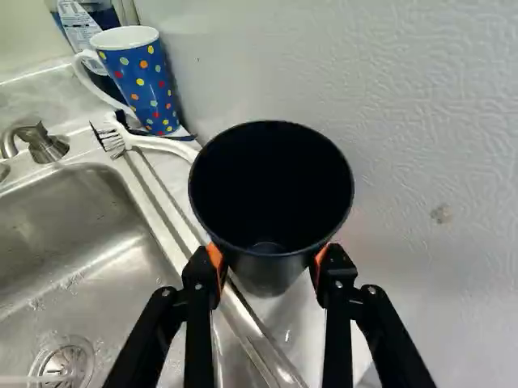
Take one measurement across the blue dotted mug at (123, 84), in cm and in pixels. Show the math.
Actual span ≈ 12.3 cm
Edges: (91, 91), (167, 75)
Span in the image = sqrt((167 - 91)^2 + (91 - 75)^2) = 78 px
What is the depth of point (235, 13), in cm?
14.8
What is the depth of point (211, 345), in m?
0.092
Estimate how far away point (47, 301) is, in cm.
36.5
